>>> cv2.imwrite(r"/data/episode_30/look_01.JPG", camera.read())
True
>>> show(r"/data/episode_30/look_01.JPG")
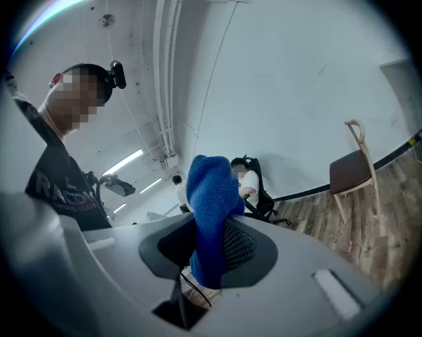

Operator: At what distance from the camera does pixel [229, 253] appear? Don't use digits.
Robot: Eight centimetres.
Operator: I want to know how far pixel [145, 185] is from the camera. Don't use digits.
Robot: Four hundred sixty-four centimetres.
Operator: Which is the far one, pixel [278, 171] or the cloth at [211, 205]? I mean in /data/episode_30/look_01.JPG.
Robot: Pixel [278, 171].
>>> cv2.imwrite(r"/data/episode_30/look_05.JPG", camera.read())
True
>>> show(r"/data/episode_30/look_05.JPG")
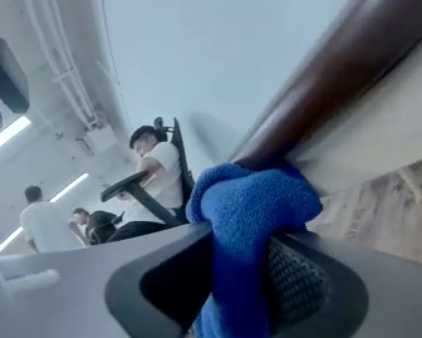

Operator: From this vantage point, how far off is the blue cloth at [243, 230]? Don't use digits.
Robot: Nine centimetres.
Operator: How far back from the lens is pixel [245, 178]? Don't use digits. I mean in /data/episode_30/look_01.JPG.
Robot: One hundred sixteen centimetres.
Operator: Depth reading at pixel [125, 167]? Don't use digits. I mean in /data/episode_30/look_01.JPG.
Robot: Three hundred centimetres.
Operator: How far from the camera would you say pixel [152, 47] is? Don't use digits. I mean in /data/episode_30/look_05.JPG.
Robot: One hundred seven centimetres.
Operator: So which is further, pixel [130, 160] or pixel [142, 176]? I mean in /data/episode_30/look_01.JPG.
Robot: Pixel [142, 176].
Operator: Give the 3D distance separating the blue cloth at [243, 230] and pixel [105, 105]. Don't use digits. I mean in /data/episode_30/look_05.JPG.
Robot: Four hundred nineteen centimetres.
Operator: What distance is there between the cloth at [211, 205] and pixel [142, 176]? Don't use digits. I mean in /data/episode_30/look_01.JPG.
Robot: Five hundred five centimetres.
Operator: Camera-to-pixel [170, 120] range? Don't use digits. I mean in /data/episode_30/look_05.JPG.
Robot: One hundred fifty-eight centimetres.
